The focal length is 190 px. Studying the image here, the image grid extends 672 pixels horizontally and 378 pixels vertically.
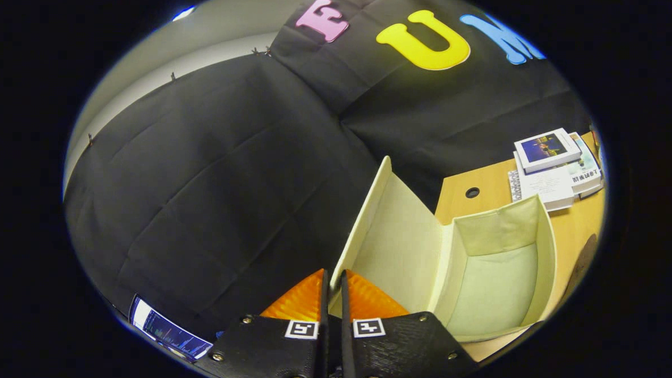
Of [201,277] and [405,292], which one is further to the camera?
[201,277]

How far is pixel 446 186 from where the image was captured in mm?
721

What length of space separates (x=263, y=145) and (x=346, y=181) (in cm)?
40.5

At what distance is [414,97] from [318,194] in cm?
62.7

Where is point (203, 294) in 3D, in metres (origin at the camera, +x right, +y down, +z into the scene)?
(-0.435, 0.390, 0.393)

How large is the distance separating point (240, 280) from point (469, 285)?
0.663m

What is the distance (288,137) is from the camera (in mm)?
723

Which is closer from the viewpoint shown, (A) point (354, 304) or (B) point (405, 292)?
(A) point (354, 304)

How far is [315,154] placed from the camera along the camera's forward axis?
782 millimetres

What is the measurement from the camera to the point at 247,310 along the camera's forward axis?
0.458m

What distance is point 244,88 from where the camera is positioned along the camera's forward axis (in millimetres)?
646

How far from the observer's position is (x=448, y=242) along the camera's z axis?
28.8cm

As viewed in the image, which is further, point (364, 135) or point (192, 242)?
point (364, 135)

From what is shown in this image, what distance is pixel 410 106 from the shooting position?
69.2 cm

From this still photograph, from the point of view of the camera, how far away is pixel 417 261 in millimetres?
225

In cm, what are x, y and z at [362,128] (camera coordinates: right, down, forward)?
(13.5, -36.2, 91.5)

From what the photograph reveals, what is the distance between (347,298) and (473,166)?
0.866 m
